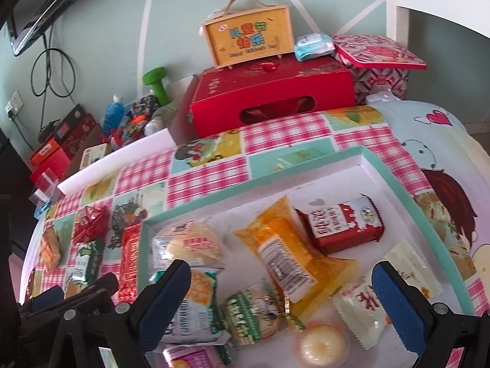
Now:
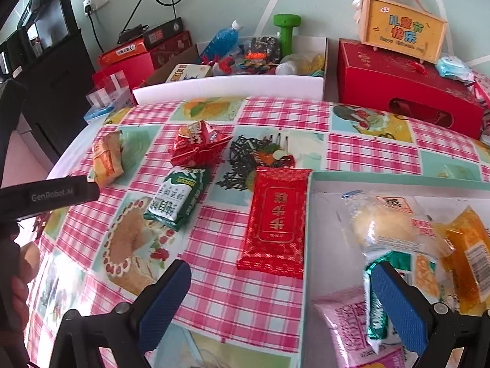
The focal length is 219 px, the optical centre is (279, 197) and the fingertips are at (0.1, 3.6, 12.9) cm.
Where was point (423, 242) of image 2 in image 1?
[199, 257]
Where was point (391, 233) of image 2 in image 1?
[177, 255]
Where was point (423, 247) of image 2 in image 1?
[201, 261]
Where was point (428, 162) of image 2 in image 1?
[258, 164]
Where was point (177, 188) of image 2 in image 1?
[83, 258]
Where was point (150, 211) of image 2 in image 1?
[74, 278]
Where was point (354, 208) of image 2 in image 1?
[153, 243]
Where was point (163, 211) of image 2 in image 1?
[79, 276]
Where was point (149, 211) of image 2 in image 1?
[73, 278]
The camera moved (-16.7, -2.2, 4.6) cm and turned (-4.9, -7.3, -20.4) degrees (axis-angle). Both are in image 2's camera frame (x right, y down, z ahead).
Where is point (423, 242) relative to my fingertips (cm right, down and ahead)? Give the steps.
Same point in image 1: (199, 257)
Lens distortion: too large to triangulate
Depth ≈ 14.0 cm
Right of the camera ≈ 11.1 cm
Down from the camera ≈ 3.5 cm
Offset = (right, down, depth) − fingertips = (11.1, 3.5, 14.0) − (0.1, 3.6, 12.9) = (11.0, -0.1, 1.1) cm
Would closing now pinch that exact spot? no
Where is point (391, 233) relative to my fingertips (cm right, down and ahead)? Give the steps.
Same point in image 1: (177, 255)
Lens distortion: too large to triangulate
Depth ≈ 14.3 cm
Right of the camera ≈ 8.1 cm
Down from the camera ≈ 2.6 cm
Offset = (right, down, depth) − fingertips = (8.1, 2.6, 14.3) − (0.1, 3.6, 12.9) = (8.0, -1.0, 1.4) cm
Would closing now pinch that exact spot? no
